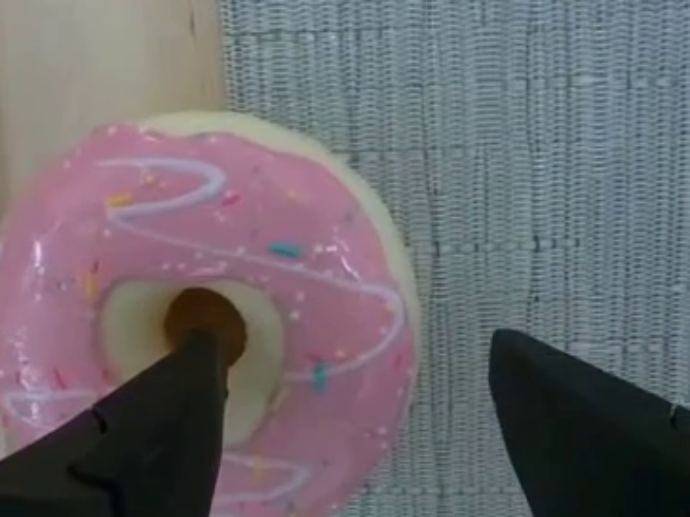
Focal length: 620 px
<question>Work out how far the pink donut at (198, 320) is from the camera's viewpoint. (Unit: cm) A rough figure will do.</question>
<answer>11 centimetres</answer>
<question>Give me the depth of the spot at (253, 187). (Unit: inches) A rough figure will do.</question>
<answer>4 inches</answer>
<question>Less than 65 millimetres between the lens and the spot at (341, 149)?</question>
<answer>no</answer>
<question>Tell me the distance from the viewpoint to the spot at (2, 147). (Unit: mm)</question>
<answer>125 millimetres</answer>
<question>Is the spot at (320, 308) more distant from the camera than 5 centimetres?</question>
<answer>yes</answer>
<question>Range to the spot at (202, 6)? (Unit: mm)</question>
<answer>119 millimetres</answer>
